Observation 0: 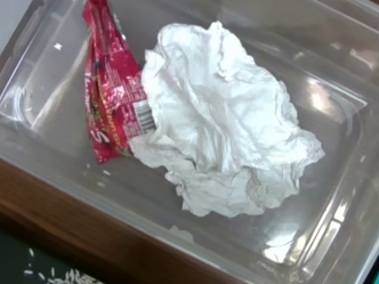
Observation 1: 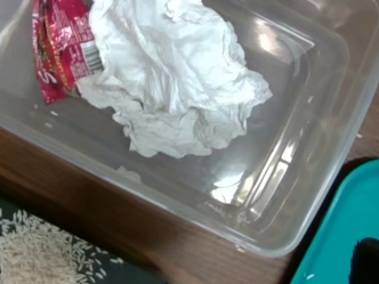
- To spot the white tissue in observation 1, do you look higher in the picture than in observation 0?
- Yes
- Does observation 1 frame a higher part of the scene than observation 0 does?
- No
